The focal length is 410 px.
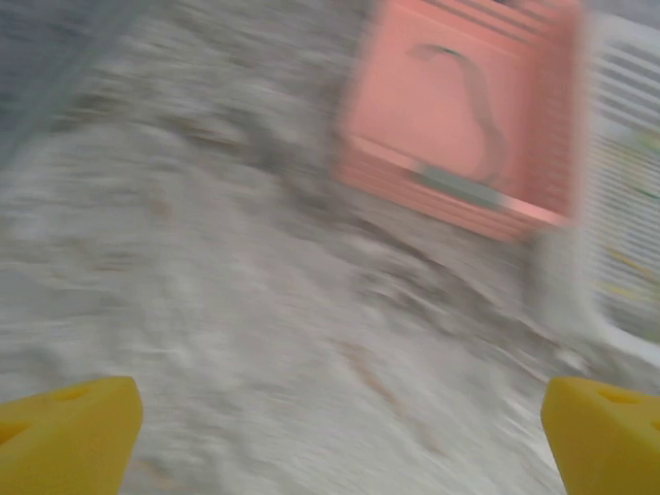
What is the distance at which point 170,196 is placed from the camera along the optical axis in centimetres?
34.9

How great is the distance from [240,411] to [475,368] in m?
0.203

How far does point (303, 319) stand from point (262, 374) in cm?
5.5

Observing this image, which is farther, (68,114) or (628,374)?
(628,374)

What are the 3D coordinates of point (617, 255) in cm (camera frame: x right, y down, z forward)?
(30.0, 0.8, 42.6)

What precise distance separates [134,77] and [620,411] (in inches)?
17.17

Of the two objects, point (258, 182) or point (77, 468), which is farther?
point (258, 182)

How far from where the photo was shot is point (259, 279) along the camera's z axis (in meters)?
0.342

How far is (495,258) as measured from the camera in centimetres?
39.9

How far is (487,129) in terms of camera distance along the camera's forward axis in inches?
17.68

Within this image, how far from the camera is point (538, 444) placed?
346 mm

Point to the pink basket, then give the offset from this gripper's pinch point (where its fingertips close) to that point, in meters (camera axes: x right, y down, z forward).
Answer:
(443, 186), offset (0.084, -0.084, 0.224)

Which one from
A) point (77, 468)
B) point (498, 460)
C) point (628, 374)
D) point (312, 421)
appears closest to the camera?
point (77, 468)

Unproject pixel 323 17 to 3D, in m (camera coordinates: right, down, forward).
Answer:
(-0.013, -0.264, 0.458)

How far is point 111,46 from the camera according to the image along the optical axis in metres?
0.387

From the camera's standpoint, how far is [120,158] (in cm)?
35.1

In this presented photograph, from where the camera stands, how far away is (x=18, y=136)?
1.118 ft

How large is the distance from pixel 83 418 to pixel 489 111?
48.2 cm
